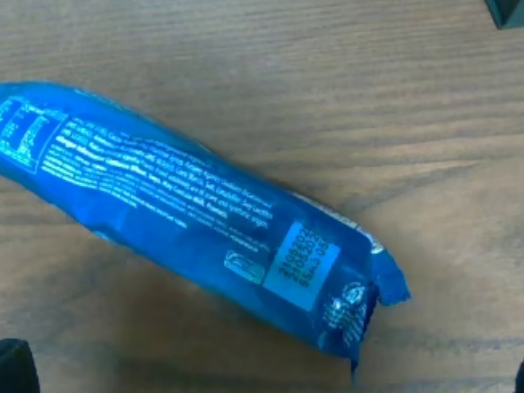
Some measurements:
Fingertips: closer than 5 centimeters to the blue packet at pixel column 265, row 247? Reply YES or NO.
NO.
